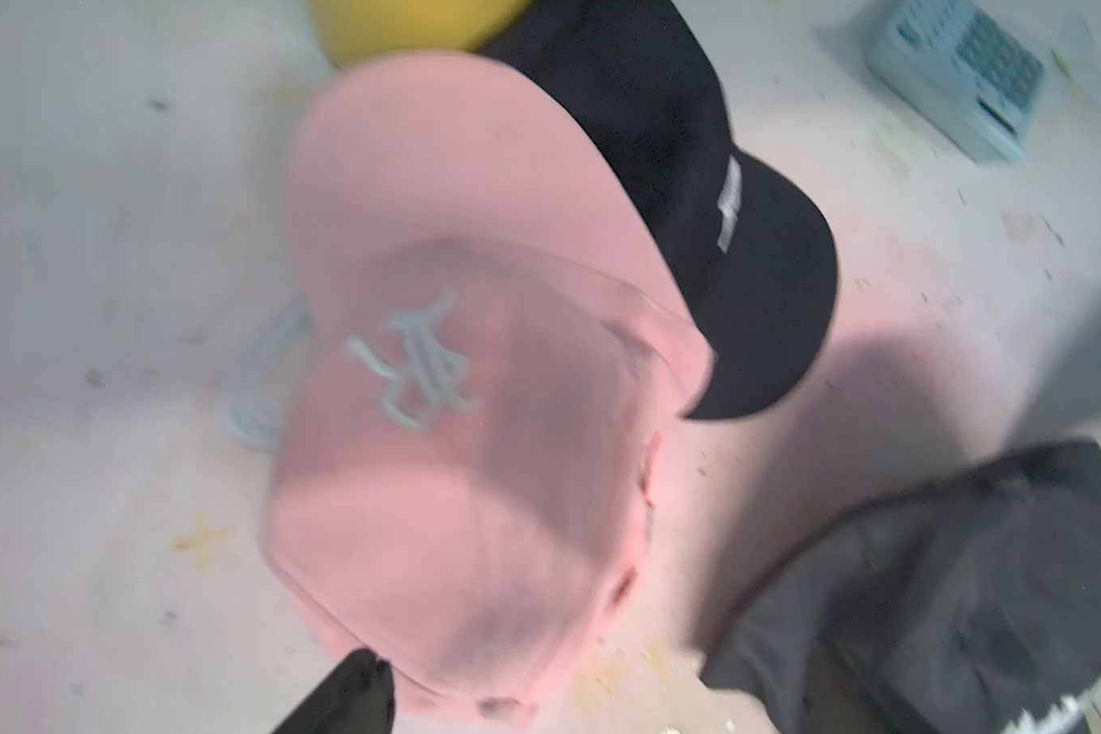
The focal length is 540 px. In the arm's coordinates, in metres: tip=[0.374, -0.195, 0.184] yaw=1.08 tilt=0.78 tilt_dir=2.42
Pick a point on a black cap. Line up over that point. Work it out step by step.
Black cap: pixel (600, 39)
Where the gripper would land: (514, 567)
Error right in the picture ≈ 0.021 m
Error up in the picture ≈ 0.209 m
Picture right, in the arm's axes = (cos(yaw), sin(yaw)) = (cos(1.08), sin(1.08)) = (0.471, 0.882)
Picture up, in the arm's axes = (-sin(yaw), cos(yaw)) = (-0.882, 0.471)
Move = error right × picture right + error up × picture up = 0.021 × (0.471, 0.882) + 0.209 × (-0.882, 0.471) = (-0.174, 0.117) m
New position = tip + move = (0.374, -0.195) + (-0.174, 0.117) = (0.200, -0.078) m
Distance to move = √((-0.174)² + 0.117²) = 0.210 m
Already lined up (within 0.02 m)? 0.210 ≥ 0.02, so no
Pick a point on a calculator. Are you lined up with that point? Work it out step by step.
Calculator: pixel (944, 56)
Where the gripper would land: (514, 567)
Error right in the picture ≈ 0.281 m
Error up in the picture ≈ 0.309 m
Picture right, in the arm's axes = (cos(yaw), sin(yaw)) = (cos(1.08), sin(1.08)) = (0.471, 0.882)
Picture up, in the arm's axes = (-sin(yaw), cos(yaw)) = (-0.882, 0.471)
Move = error right × picture right + error up × picture up = 0.281 × (0.471, 0.882) + 0.309 × (-0.882, 0.471) = (-0.140, 0.393) m
New position = tip + move = (0.374, -0.195) + (-0.140, 0.393) = (0.234, 0.198) m
Distance to move = √((-0.140)² + 0.393²) = 0.417 m
Lined up (within 0.02 m)? 0.417 ≥ 0.02, so no
